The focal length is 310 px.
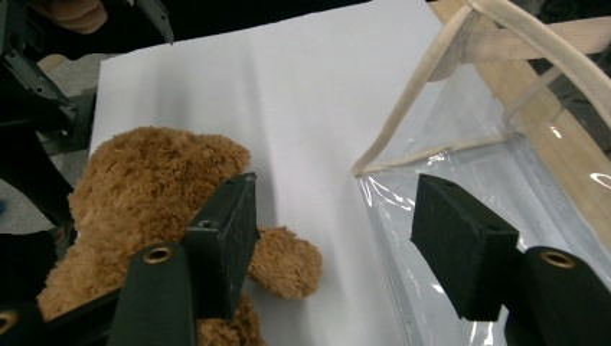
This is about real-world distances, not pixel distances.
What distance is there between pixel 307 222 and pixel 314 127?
0.122 m

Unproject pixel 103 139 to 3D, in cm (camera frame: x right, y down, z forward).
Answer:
(-25.5, -4.3, 39.2)

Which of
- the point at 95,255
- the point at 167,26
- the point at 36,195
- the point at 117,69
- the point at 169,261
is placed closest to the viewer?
the point at 169,261

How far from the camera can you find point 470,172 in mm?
337

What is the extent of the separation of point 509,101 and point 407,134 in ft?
0.450

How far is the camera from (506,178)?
1.088ft

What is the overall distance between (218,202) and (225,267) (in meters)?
0.018

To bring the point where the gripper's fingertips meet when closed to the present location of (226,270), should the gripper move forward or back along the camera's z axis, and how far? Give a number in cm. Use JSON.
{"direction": "back", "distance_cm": 4.2}

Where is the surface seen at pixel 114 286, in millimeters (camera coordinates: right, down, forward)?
(-95, 57, 155)

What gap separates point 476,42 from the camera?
0.716 feet

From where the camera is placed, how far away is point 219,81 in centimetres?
43.1

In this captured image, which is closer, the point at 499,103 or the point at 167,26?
the point at 167,26

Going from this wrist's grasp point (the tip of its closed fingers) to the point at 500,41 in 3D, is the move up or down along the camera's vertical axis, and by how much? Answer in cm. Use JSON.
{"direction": "up", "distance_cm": 10.7}

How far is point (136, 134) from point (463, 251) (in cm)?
24.6

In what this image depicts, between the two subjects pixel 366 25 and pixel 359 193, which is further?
pixel 366 25

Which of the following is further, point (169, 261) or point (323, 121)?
point (323, 121)

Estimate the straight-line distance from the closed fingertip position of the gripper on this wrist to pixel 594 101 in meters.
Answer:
0.135

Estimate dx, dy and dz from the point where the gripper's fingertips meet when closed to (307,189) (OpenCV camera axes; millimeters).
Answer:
(-6, 11, 228)

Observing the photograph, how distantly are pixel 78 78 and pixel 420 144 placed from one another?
165.3 centimetres

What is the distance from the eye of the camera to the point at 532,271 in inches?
2.41

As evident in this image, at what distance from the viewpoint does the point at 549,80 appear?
28.4 cm

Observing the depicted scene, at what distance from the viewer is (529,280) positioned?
0.061m

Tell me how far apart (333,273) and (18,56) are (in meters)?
0.295

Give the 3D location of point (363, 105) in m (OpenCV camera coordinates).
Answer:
(0.074, -0.084, 0.394)

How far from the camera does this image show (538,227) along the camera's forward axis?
0.304 meters

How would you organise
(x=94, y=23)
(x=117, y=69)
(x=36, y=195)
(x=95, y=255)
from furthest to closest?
(x=36, y=195) → (x=117, y=69) → (x=94, y=23) → (x=95, y=255)

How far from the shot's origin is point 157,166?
0.225 metres
